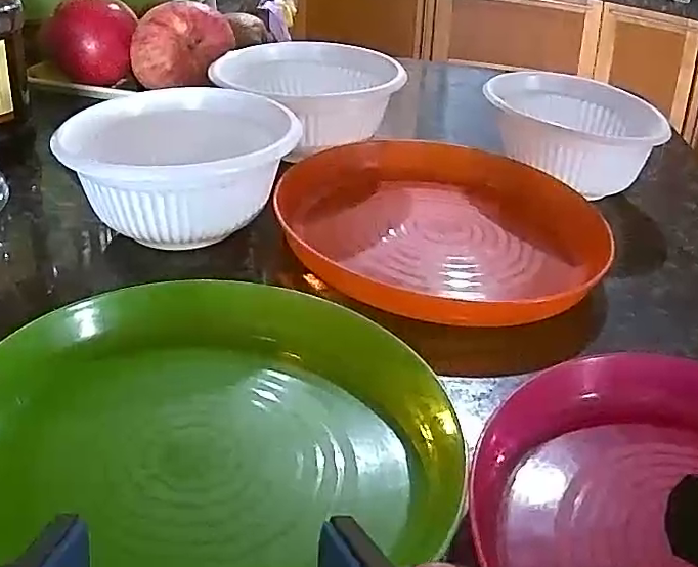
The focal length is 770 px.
What's the range from the camera to the point at (579,233)? I need it in mm. Roughly is fine.
about 438 mm
Let me know the depth of the point at (209,352). I need it in mm. Roughly is fine.
about 304 mm
What depth would a depth sensor at the camera report for the point at (541,397)? I need it in mm. Roughly is fine.
about 291 mm
Along the viewing direction, how far away is the point at (209,251)? I need it in mm. Roughly is fine.
about 411 mm
Give me the depth of the point at (341,40). I need it in mm. Roughly is fine.
about 2683 mm
